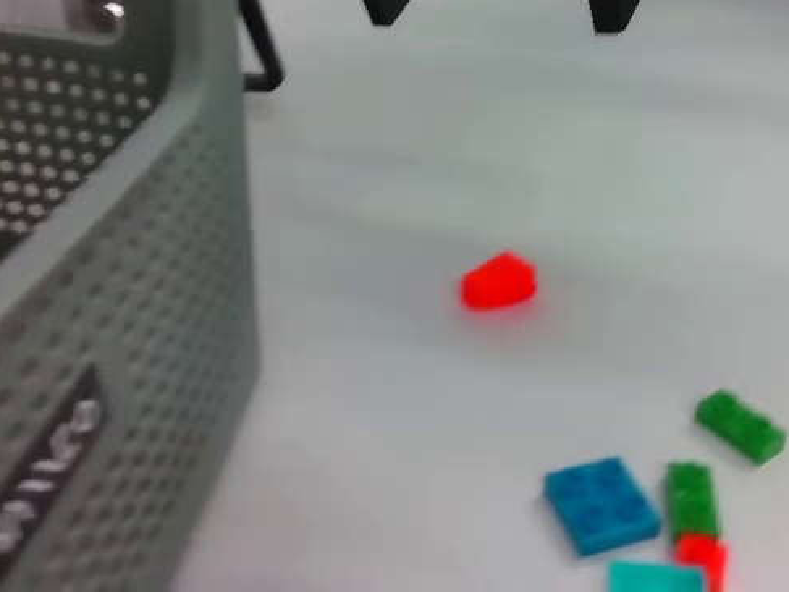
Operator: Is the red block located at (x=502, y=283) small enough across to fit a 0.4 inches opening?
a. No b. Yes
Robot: a. No
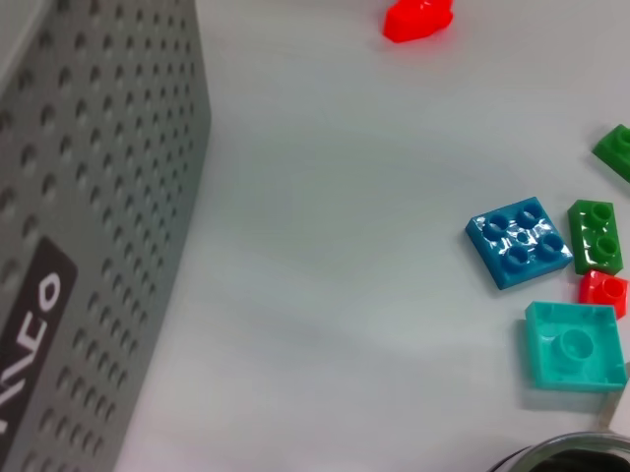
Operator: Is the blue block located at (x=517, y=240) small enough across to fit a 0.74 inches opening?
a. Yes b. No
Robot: b. No
